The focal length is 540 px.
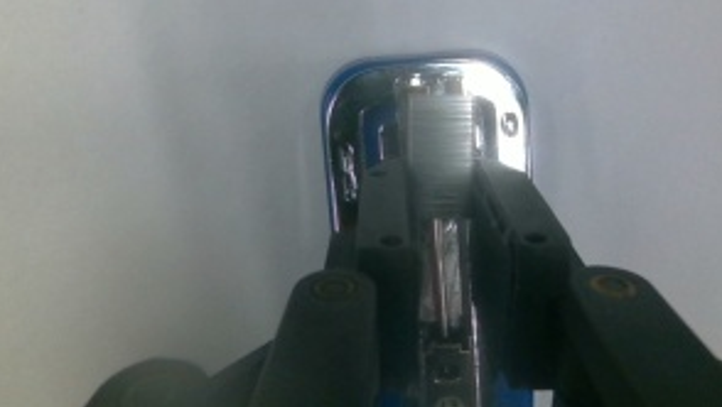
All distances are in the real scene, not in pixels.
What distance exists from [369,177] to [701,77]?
0.111 m

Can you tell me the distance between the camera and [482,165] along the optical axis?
0.097 m

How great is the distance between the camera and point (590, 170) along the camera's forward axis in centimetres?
15.1

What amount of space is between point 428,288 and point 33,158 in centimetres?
13.0

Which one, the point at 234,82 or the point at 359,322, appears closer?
the point at 359,322

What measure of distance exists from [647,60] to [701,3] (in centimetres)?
2.1

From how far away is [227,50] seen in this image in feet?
0.506

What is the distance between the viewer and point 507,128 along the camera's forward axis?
13.4cm

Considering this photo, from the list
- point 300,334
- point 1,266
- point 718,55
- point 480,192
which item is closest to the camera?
point 300,334

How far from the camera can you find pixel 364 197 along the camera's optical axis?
9.0 centimetres

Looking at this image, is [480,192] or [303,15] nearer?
[480,192]

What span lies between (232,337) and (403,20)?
0.108 metres

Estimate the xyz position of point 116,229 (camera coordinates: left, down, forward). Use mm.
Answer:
(73, 8, 165)

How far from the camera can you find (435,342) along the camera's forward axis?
0.105m

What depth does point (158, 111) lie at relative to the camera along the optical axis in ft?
0.520

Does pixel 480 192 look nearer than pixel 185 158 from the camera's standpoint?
Yes

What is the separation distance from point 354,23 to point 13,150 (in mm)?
109

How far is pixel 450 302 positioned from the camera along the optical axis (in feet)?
0.340

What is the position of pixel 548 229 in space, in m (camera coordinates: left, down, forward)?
(-0.027, 0.004, 0.076)

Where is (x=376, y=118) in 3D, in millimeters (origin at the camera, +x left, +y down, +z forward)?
(-4, -22, 137)

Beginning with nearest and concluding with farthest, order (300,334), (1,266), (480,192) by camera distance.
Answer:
(300,334) → (480,192) → (1,266)

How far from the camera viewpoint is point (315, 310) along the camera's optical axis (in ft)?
0.219

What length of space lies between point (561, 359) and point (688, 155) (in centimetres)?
10.6
